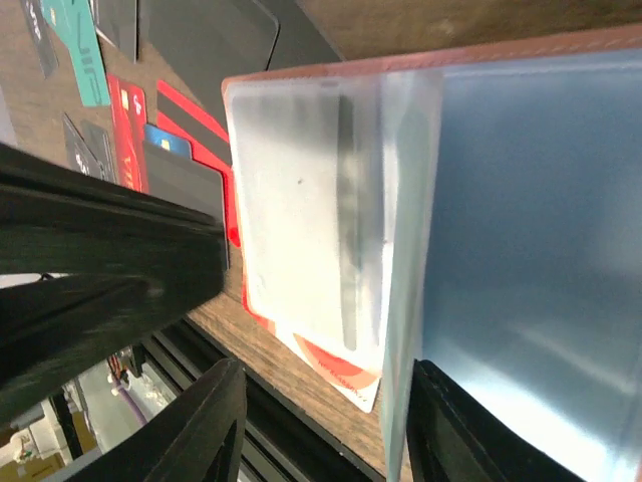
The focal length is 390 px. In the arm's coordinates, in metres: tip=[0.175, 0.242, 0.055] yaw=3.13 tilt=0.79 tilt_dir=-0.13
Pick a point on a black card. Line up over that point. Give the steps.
Black card: at (36, 25)
Where the gripper would land: (412, 322)
Offset right in the picture: about -0.367 m
Offset up in the picture: about 0.122 m
Picture right, in the arm's axes = (cos(yaw), sin(yaw)) = (cos(3.13), sin(3.13)) = (-1.000, 0.012)
Picture up, in the arm's axes = (-sin(yaw), cos(yaw)) = (-0.012, -1.000)
Move = offset right * picture right + offset up * picture up = -0.367 * (-1.000, 0.012) + 0.122 * (-0.012, -1.000) = (0.366, -0.126) m
New position = tip + move = (0.175, 0.242) + (0.366, -0.126) = (0.541, 0.116) m
Distance to move = sqrt(0.366^2 + (-0.126)^2) = 0.387 m
Lined up already (within 0.02 m)? 0.387 >= 0.02, so no
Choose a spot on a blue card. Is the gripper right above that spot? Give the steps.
Blue card: at (156, 136)
Where the gripper would land: (412, 322)
Offset right in the picture: about -0.173 m
Offset up in the picture: about 0.045 m
Picture right, in the arm's axes = (cos(yaw), sin(yaw)) = (cos(3.13), sin(3.13)) = (-1.000, 0.012)
Picture up, in the arm's axes = (-sin(yaw), cos(yaw)) = (-0.012, -1.000)
Move = offset right * picture right + offset up * picture up = -0.173 * (-1.000, 0.012) + 0.045 * (-0.012, -1.000) = (0.172, -0.047) m
New position = tip + move = (0.175, 0.242) + (0.172, -0.047) = (0.347, 0.195) m
Distance to move = sqrt(0.172^2 + (-0.047)^2) = 0.178 m
Lined up (within 0.02 m)? 0.178 >= 0.02, so no
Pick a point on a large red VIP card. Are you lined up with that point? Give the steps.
Large red VIP card: at (127, 109)
Where the gripper would land: (412, 322)
Offset right in the picture: about -0.210 m
Offset up in the picture: about 0.059 m
Picture right, in the arm's axes = (cos(yaw), sin(yaw)) = (cos(3.13), sin(3.13)) = (-1.000, 0.012)
Picture up, in the arm's axes = (-sin(yaw), cos(yaw)) = (-0.012, -1.000)
Move = offset right * picture right + offset up * picture up = -0.210 * (-1.000, 0.012) + 0.059 * (-0.012, -1.000) = (0.209, -0.062) m
New position = tip + move = (0.175, 0.242) + (0.209, -0.062) = (0.384, 0.180) m
Distance to move = sqrt(0.209^2 + (-0.062)^2) = 0.218 m
Lined up (within 0.02 m)? 0.218 >= 0.02, so no
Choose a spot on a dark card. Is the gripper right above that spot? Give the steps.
Dark card: at (81, 160)
Where the gripper would land: (412, 322)
Offset right in the picture: about -0.335 m
Offset up in the picture: about 0.014 m
Picture right, in the arm's axes = (cos(yaw), sin(yaw)) = (cos(3.13), sin(3.13)) = (-1.000, 0.012)
Picture up, in the arm's axes = (-sin(yaw), cos(yaw)) = (-0.012, -1.000)
Move = offset right * picture right + offset up * picture up = -0.335 * (-1.000, 0.012) + 0.014 * (-0.012, -1.000) = (0.335, -0.018) m
New position = tip + move = (0.175, 0.242) + (0.335, -0.018) = (0.510, 0.224) m
Distance to move = sqrt(0.335^2 + (-0.018)^2) = 0.335 m
Lined up (within 0.02 m)? 0.335 >= 0.02, so no
